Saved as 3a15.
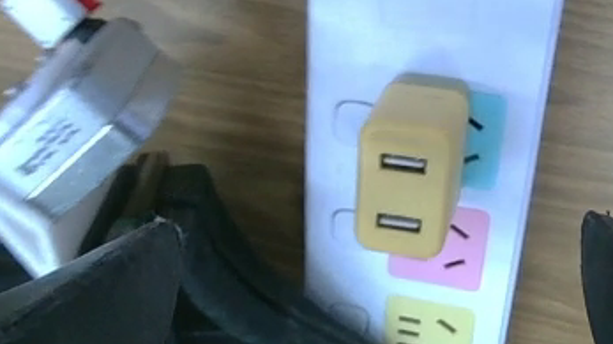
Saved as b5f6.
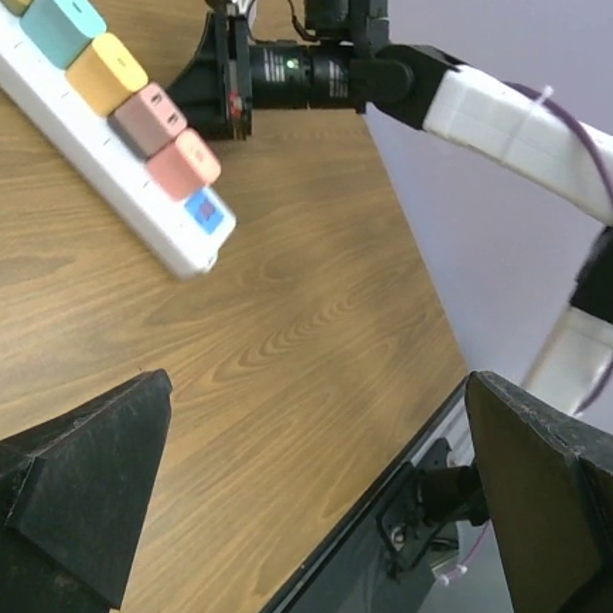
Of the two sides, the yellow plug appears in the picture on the left.
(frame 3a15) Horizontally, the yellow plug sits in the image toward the right.
